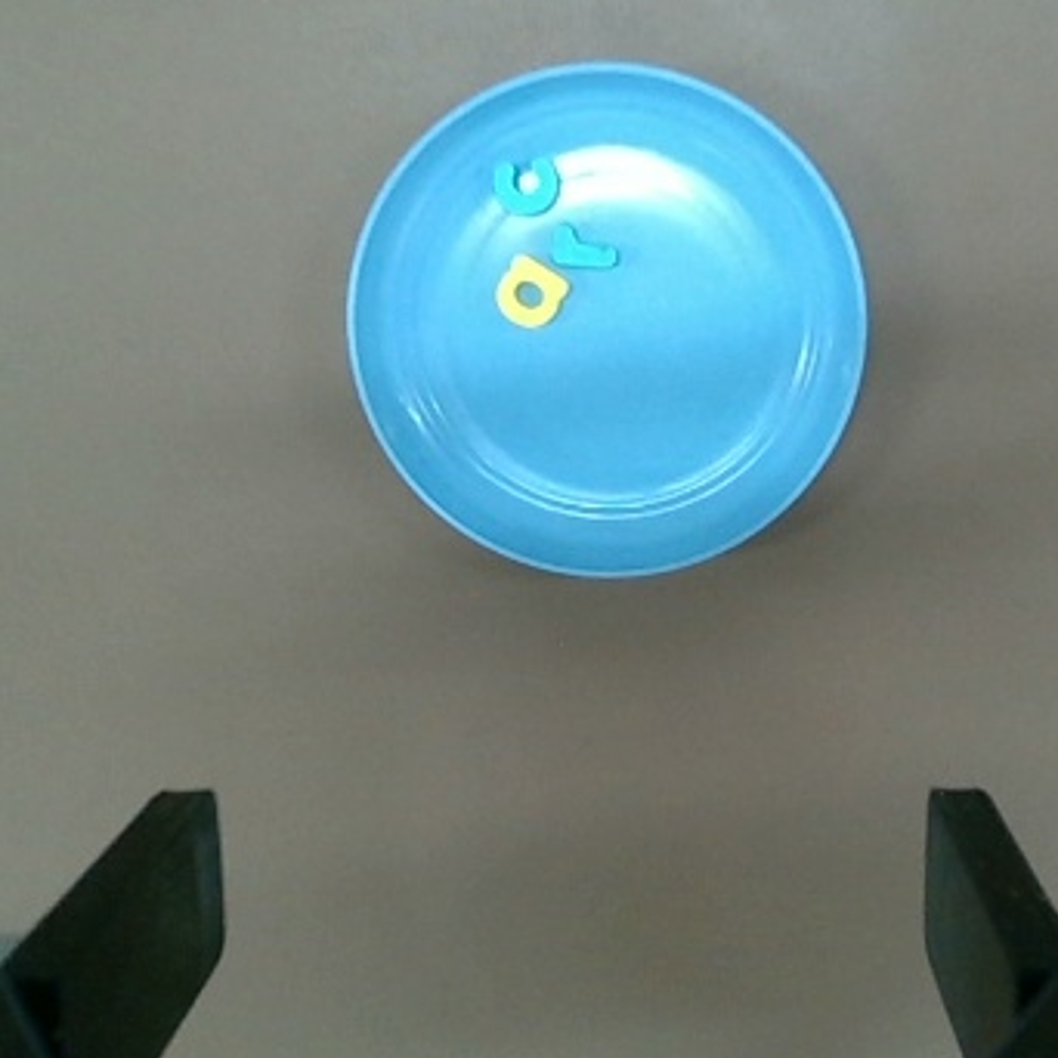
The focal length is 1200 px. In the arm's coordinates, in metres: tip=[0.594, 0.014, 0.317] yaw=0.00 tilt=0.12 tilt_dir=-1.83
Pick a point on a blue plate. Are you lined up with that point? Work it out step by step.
Blue plate: pixel (604, 289)
Where the gripper would land: (650, 360)
Offset right in the image ~ -0.018 m
Offset up in the image ~ 0.029 m
Image right, in the arm's axes = (cos(yaw), sin(yaw)) = (cos(0.00), sin(0.00)) = (1.000, 0.000)
Image up, in the arm's axes = (-sin(yaw), cos(yaw)) = (0.000, 1.000)
Move = offset right * image right + offset up * image up = -0.018 * (1.000, 0.000) + 0.029 * (0.000, 1.000) = (-0.018, 0.029) m
Target = tip + move = (0.594, 0.014) + (-0.018, 0.029) = (0.576, 0.043) m
Length of the move = sqrt((-0.018)**2 + 0.029**2) = 0.034 m
Lined up (within 0.02 m)? 0.034 >= 0.02, so no
